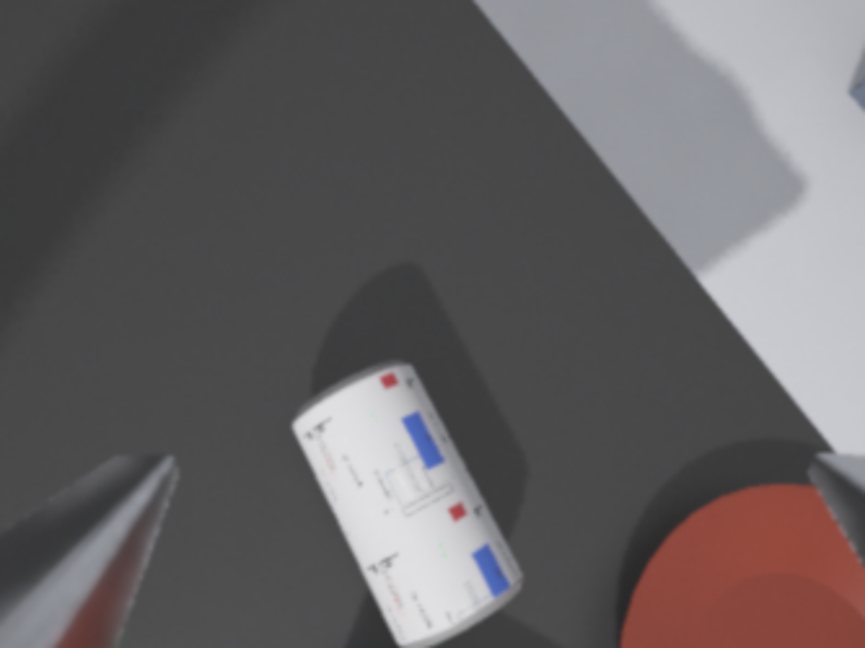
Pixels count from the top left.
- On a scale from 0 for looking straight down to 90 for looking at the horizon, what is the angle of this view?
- Approx. 20 degrees
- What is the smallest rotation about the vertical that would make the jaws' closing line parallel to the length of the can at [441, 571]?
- Approx. 62 degrees
